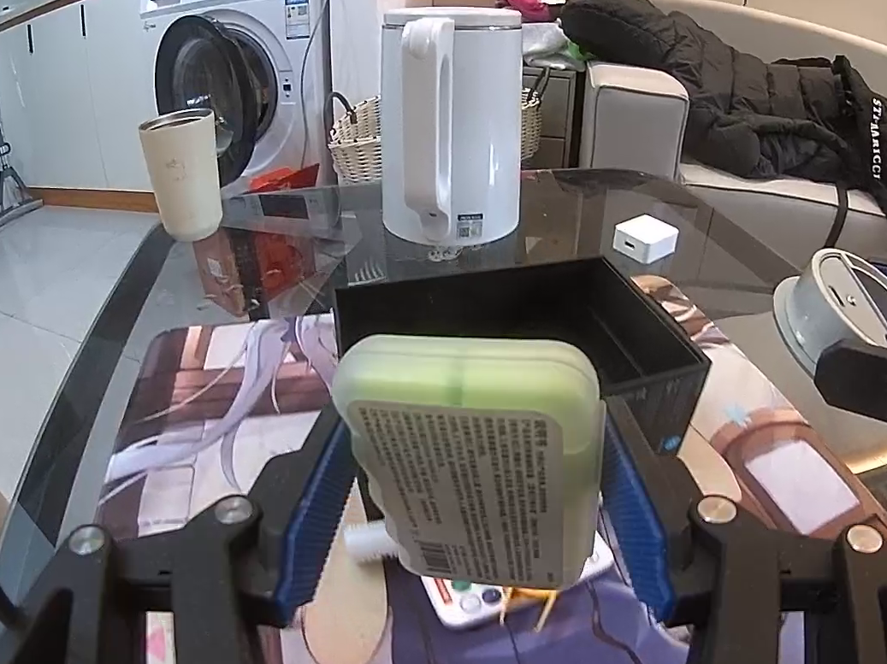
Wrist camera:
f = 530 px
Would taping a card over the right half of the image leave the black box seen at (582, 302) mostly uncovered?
no
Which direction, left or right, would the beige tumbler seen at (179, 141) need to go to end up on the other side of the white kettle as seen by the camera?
right
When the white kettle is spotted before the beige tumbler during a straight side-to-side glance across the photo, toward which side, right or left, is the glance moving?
left
